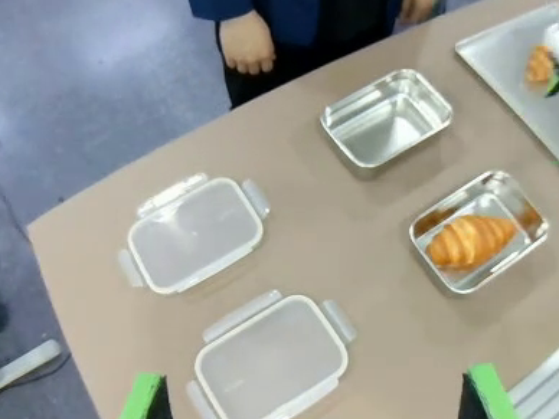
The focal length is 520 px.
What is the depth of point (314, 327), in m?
0.70
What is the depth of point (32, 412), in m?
1.51
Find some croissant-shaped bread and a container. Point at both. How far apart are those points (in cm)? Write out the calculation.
Croissant-shaped bread: at (468, 241), depth ≈ 70.0 cm
Container: at (494, 195), depth ≈ 75.9 cm
Difference in the image plane ≈ 9.1 cm
Depth difference = 75.9 − 70.0 = 5.9 cm
Straight-line distance = √(difference in the image plane² + depth difference²) = √(9.1² + 5.9²) = 10.8 cm
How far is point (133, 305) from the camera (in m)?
0.71
